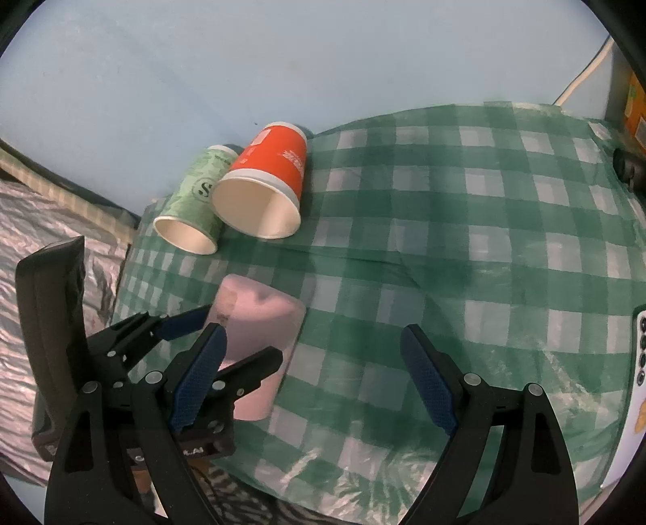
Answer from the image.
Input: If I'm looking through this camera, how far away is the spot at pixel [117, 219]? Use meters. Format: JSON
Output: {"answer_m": 0.532}
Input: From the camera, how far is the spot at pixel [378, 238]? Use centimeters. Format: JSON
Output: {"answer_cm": 20.2}
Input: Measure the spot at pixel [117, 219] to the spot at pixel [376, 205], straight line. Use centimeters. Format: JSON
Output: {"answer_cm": 68.5}
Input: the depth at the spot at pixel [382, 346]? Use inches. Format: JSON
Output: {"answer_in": 6.7}
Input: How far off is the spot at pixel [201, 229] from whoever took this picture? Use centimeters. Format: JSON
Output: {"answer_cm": 24.8}
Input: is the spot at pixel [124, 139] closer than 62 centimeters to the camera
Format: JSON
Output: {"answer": true}
